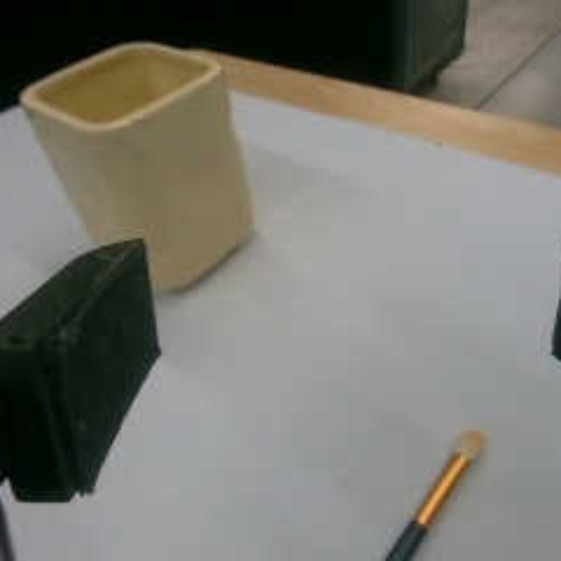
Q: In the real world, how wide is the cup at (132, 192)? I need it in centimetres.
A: approximately 10 cm
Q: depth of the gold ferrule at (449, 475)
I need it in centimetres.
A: approximately 21 cm
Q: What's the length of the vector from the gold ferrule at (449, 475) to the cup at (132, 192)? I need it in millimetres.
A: approximately 192 mm
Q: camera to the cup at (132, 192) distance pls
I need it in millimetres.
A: approximately 244 mm
